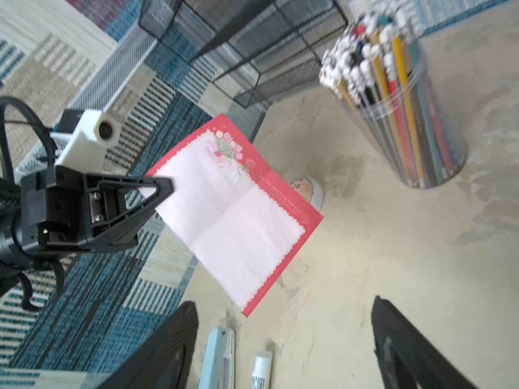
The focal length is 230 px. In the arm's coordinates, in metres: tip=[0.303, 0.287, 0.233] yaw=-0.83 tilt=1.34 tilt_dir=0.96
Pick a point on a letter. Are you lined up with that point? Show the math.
Letter: pixel (237, 212)
Spot straight below the gripper: (446, 377)
Gap right in the picture ≈ -0.103 m
Gap up in the picture ≈ 0.128 m
Picture right, in the arm's axes = (cos(yaw), sin(yaw)) = (cos(-0.83), sin(-0.83)) = (0.675, -0.738)
Picture up, in the arm's axes = (-sin(yaw), cos(yaw)) = (0.738, 0.675)
Move = gap right × picture right + gap up × picture up = -0.103 × (0.675, -0.738) + 0.128 × (0.738, 0.675) = (0.025, 0.162) m
New position = tip + move = (0.303, 0.287) + (0.025, 0.162) = (0.328, 0.449) m
Length of the move = √(0.025² + 0.162²) = 0.164 m
Lined up (within 0.02 m)? 0.164 ≥ 0.02, so no
